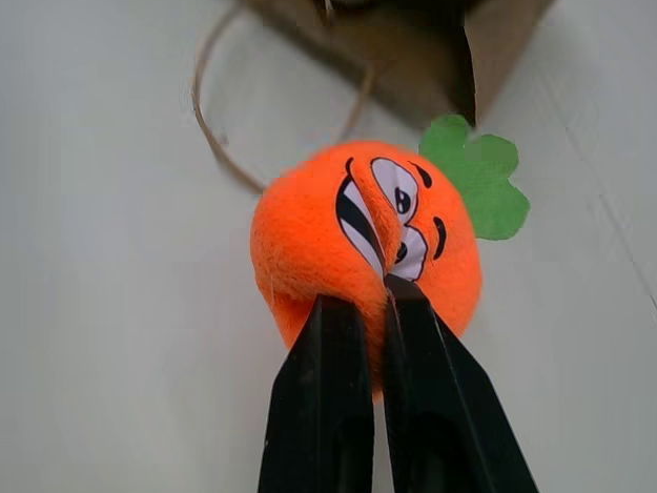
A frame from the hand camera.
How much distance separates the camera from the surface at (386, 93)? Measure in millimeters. It's 232 mm away.
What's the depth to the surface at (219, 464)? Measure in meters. Roughly 0.160 m.
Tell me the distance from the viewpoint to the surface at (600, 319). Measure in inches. 8.9 in.
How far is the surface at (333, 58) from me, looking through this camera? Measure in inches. The depth is 9.2 in.
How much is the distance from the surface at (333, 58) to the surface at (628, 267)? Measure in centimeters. It comes to 21.1 cm.
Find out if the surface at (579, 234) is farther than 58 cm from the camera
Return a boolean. false
